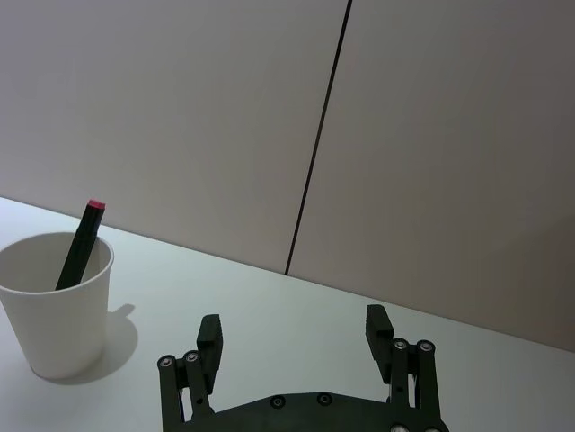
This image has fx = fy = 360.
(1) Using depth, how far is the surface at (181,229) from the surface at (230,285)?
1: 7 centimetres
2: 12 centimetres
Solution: 2: 12 centimetres
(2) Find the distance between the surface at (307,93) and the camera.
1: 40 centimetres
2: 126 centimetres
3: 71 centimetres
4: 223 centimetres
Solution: 1: 40 centimetres
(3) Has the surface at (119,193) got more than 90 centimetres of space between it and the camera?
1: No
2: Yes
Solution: 1: No
